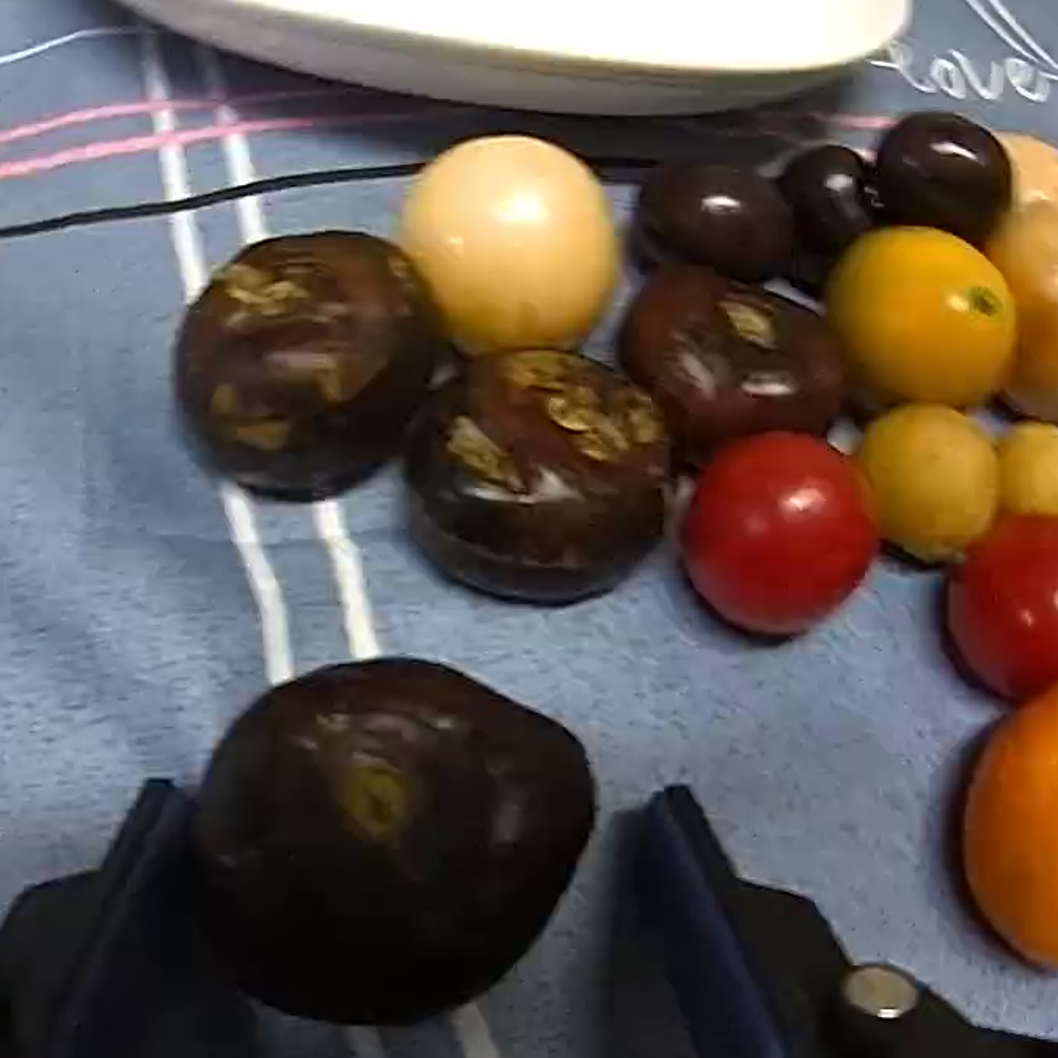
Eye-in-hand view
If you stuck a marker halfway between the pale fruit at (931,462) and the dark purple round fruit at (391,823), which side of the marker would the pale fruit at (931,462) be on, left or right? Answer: Right
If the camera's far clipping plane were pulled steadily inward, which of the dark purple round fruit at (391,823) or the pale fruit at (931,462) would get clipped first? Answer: The pale fruit
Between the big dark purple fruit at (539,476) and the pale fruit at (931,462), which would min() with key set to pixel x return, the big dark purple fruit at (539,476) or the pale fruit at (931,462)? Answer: The big dark purple fruit
